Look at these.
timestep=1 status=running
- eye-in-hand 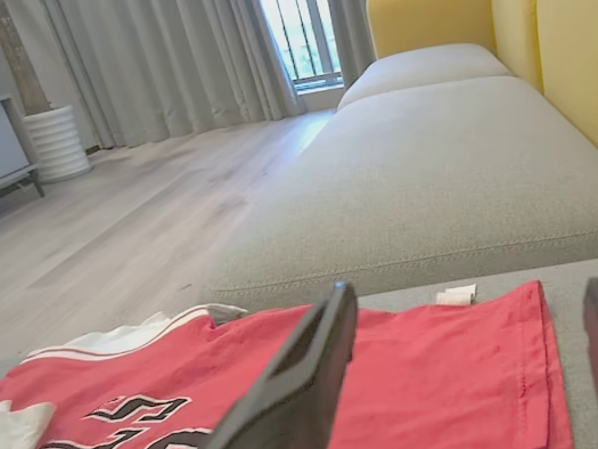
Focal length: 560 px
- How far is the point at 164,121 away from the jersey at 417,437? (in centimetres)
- Approx. 401.3 centimetres
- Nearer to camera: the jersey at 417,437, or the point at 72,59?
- The jersey at 417,437
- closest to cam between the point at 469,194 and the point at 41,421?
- The point at 41,421
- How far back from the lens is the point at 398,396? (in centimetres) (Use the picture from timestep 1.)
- Approx. 31.2 centimetres
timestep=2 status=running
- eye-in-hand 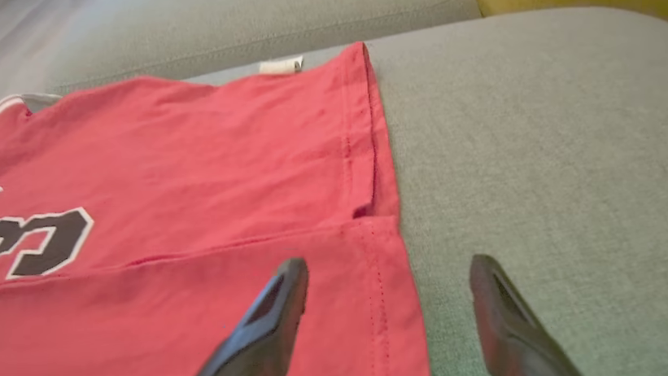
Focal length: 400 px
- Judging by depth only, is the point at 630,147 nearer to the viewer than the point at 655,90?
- Yes
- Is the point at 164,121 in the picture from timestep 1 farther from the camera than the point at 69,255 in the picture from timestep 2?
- Yes
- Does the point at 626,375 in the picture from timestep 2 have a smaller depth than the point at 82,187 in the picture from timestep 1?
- Yes
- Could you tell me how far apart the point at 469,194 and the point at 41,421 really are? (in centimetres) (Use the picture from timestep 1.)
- Approx. 48.3 centimetres
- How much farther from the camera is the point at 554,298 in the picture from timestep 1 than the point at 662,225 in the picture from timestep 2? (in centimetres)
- 22.0 centimetres
